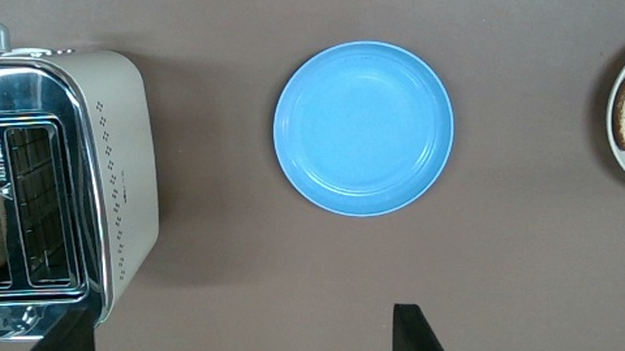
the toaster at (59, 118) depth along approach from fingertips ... 0.241 m
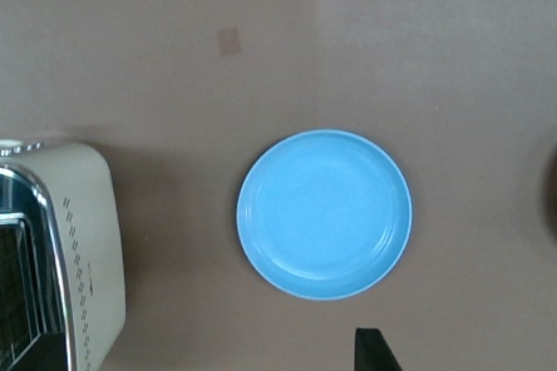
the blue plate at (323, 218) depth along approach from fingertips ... 0.403 m
